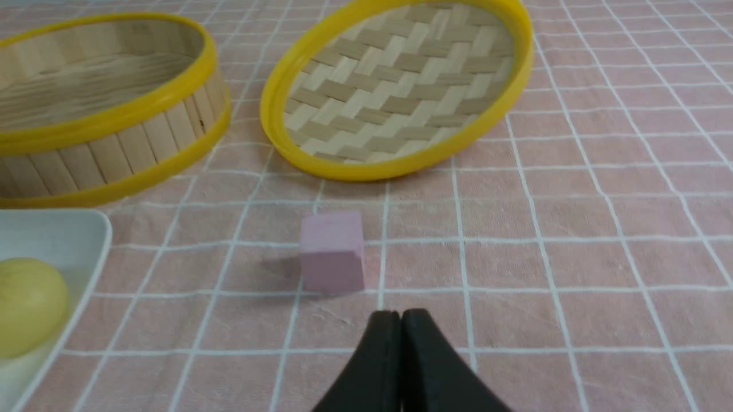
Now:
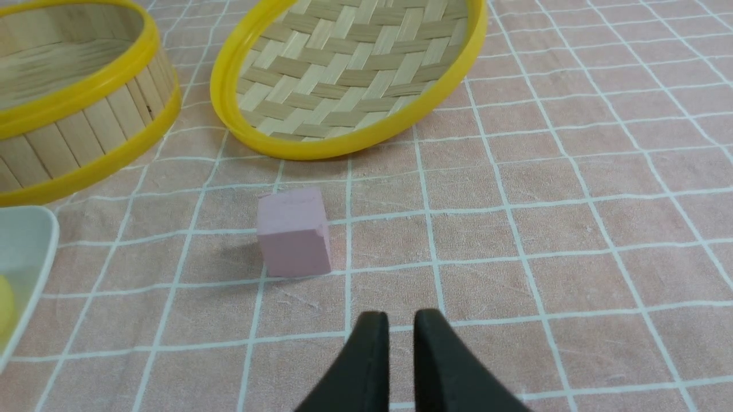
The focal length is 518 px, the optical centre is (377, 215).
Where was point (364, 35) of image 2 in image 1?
[410, 65]
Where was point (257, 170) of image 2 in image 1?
[299, 188]
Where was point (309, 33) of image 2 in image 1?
[357, 59]
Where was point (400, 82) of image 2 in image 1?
[442, 113]
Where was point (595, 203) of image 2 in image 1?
[628, 242]
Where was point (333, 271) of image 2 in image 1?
[367, 290]
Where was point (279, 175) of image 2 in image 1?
[320, 193]
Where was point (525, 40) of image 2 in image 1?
[567, 77]
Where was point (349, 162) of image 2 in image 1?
[387, 185]
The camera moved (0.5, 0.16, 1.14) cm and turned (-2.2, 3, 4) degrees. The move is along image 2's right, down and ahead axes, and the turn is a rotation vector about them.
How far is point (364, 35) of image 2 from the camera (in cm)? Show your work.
In image 1: (410, 65)
Lens distortion: small
Corrected for the turn = (410, 65) rotated by (2.2, -3, -4) degrees = (372, 42)
Parallax in x = 372 − 364 = 8 px, too small to triangulate
Depth ≈ 43.3 cm
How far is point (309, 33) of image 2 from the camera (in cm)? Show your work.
In image 1: (357, 59)
Lens distortion: small
Corrected for the turn = (357, 59) rotated by (2.2, -3, -4) degrees = (318, 39)
Parallax in x = 318 − 309 = 9 px, too small to triangulate
Depth ≈ 45.7 cm
